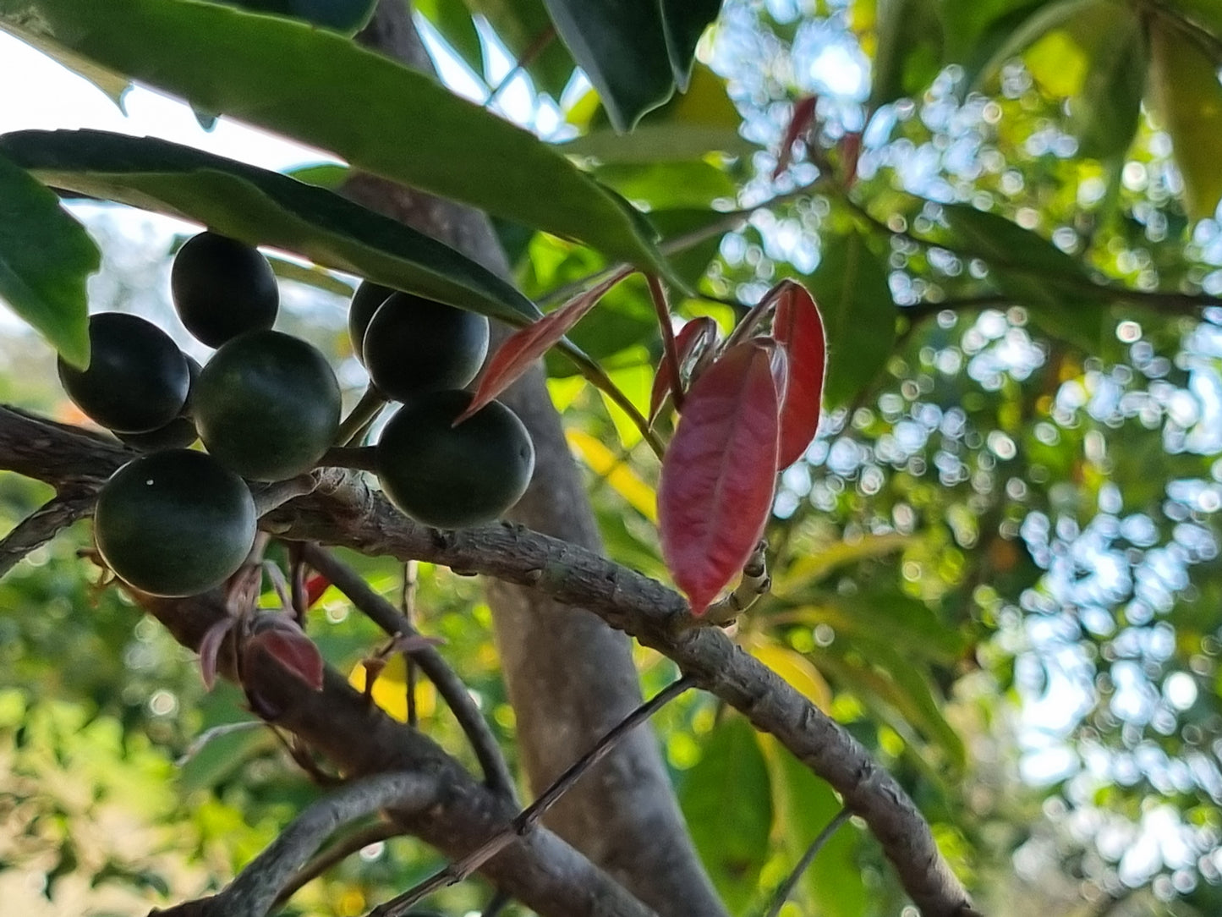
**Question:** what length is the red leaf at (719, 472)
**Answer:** approximately 2.8 centimetres

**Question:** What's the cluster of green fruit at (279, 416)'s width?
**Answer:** approximately 4.3 centimetres

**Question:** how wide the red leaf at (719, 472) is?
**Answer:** approximately 1.2 centimetres

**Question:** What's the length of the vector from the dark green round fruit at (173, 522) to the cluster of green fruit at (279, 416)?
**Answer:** approximately 1.4 centimetres

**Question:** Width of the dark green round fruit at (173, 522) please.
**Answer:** approximately 1.6 centimetres

